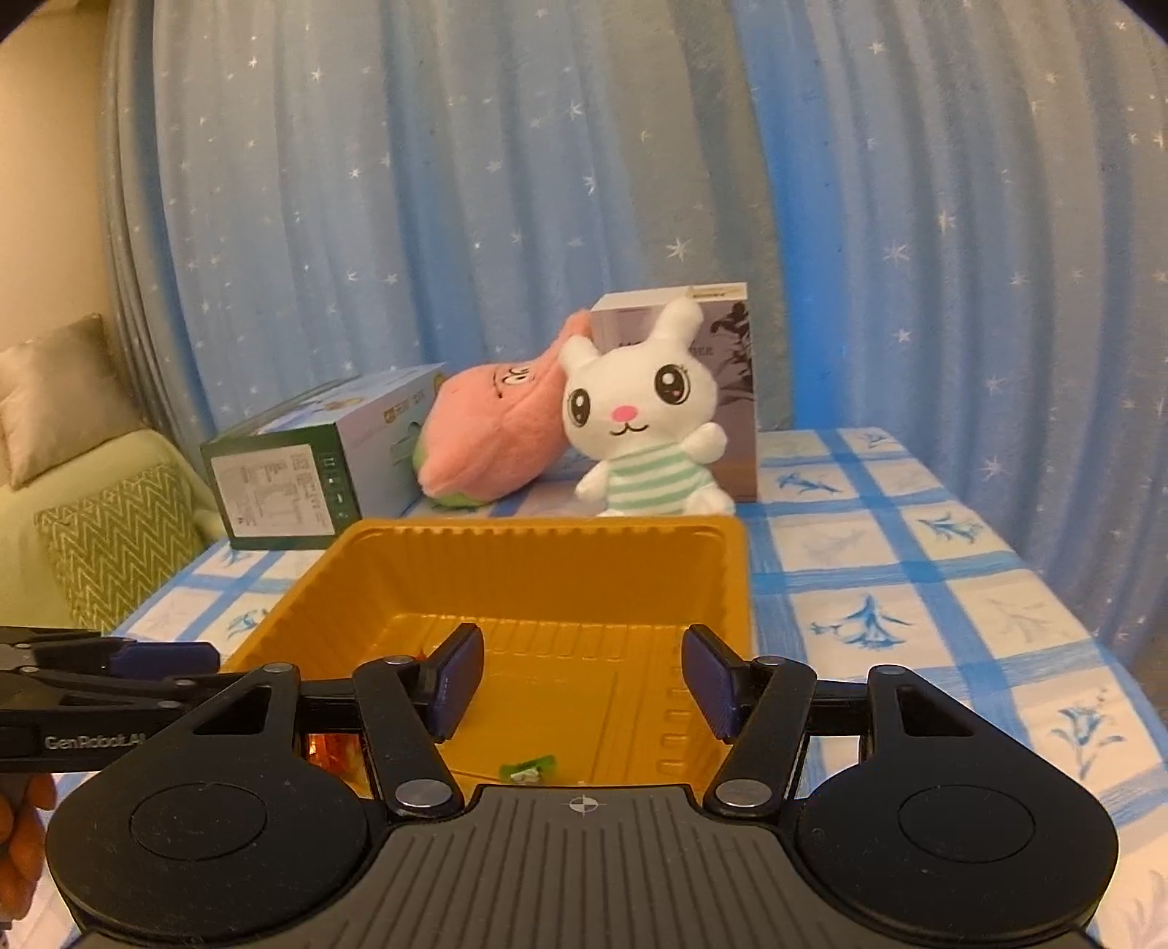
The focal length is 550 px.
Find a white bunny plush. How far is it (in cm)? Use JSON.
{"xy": [639, 406], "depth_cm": 38.5}
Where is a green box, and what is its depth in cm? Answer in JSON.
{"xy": [326, 459], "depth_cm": 46.0}
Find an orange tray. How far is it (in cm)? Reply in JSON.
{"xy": [582, 607], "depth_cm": 34.6}
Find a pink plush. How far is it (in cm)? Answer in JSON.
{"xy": [493, 433], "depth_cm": 49.3}
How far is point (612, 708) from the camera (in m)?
0.285
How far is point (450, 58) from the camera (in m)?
0.553
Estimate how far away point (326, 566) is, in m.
0.335
